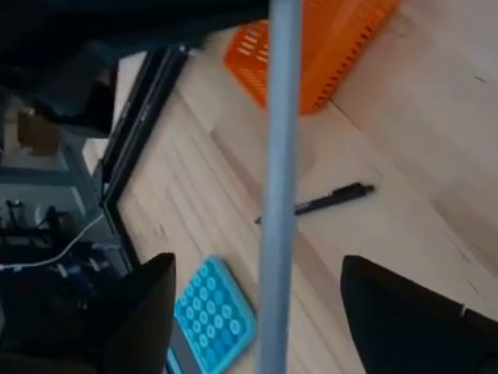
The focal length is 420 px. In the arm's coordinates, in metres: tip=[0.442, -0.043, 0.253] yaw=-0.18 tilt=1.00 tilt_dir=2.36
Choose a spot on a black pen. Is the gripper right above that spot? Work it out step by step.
Black pen: at (317, 201)
Going straight down, the gripper lands at: (268, 276)
Gap right in the picture ≈ -0.178 m (measured parallel to the ground, though from here the point appears right of the landing spot)
Gap up in the picture ≈ 0.064 m
Picture right, in the arm's axes = (cos(yaw), sin(yaw)) = (cos(-0.18), sin(-0.18)) = (0.984, -0.179)
Picture up, in the arm's axes = (-sin(yaw), cos(yaw)) = (0.179, 0.984)
Move = gap right × picture right + gap up × picture up = -0.178 × (0.984, -0.179) + 0.064 × (0.179, 0.984) = (-0.164, 0.095) m
Goal = tip + move = (0.442, -0.043) + (-0.164, 0.095) = (0.278, 0.052) m
Distance to move = √((-0.164)² + 0.095²) = 0.190 m
Lined up (within 0.02 m)? 0.190 ≥ 0.02, so no
